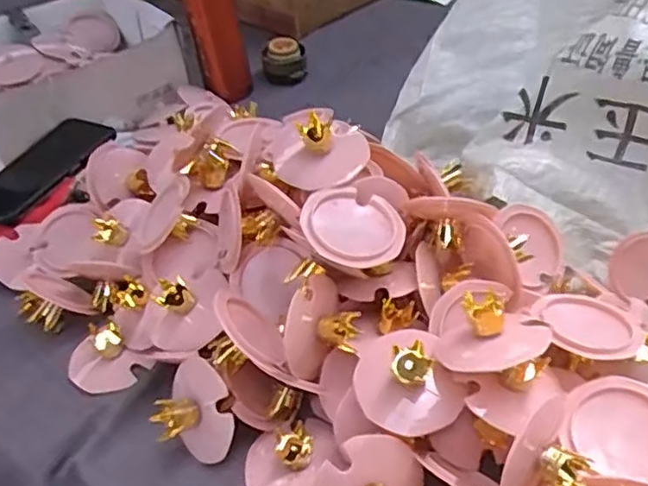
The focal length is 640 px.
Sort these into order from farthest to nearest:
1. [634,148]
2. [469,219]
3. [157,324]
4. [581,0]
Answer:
[581,0], [634,148], [157,324], [469,219]

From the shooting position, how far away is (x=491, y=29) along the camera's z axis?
0.74 m

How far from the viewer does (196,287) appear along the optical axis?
55.4 centimetres

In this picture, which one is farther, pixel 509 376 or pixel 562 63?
pixel 562 63

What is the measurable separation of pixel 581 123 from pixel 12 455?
0.62 meters

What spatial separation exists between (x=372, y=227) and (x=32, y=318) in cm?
35.8

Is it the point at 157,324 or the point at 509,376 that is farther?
the point at 157,324

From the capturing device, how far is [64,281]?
26.04 inches

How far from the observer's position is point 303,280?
485mm

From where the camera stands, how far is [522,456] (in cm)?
37.5

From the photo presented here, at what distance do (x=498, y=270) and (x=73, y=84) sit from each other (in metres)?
0.62

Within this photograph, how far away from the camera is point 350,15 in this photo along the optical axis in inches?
44.33

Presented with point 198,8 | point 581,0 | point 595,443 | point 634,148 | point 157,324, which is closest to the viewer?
point 595,443

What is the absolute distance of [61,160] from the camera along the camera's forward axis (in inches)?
34.74

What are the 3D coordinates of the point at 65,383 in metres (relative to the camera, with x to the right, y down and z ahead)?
(-0.229, 0.125, 0.573)

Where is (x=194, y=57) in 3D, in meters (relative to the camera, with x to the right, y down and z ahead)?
(-0.181, -0.260, 0.901)

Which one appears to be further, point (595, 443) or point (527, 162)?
point (527, 162)

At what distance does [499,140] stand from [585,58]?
0.376 ft

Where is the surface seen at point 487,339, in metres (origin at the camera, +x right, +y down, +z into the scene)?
(0.112, 0.066, 0.437)

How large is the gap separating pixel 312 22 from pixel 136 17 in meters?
0.29

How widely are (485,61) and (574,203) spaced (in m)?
0.23

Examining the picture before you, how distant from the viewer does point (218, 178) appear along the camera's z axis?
607 mm

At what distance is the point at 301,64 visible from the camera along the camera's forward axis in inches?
37.02
